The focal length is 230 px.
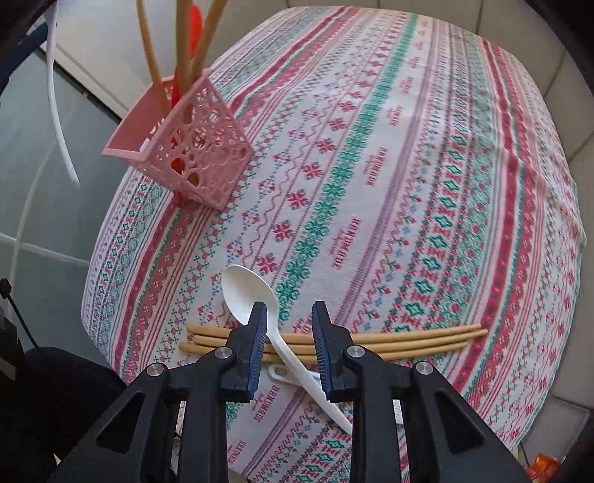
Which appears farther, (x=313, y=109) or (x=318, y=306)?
(x=313, y=109)

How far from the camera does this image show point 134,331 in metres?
0.194

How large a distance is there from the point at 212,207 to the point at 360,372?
0.565 ft

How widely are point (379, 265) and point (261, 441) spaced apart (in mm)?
178

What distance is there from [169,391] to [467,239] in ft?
0.687

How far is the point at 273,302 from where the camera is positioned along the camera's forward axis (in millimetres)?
162

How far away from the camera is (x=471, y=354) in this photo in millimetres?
122

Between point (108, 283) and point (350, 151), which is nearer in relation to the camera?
point (350, 151)

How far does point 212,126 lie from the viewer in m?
0.142

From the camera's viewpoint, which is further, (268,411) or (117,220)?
(117,220)

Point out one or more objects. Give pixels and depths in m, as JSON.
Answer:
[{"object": "white spoon", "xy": [246, 293], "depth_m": 0.166}, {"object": "tablecloth", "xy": [408, 167], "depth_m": 0.164}]

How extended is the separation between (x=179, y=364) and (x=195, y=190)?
156 mm

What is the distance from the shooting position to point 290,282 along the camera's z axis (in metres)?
0.170

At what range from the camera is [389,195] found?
0.165 meters

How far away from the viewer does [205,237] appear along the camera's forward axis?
196 millimetres

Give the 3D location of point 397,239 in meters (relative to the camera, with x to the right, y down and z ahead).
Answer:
(0.080, -0.008, 0.157)

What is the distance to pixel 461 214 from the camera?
5.74 inches

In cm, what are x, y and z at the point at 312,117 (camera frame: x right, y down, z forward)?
(2.3, -13.3, 19.8)
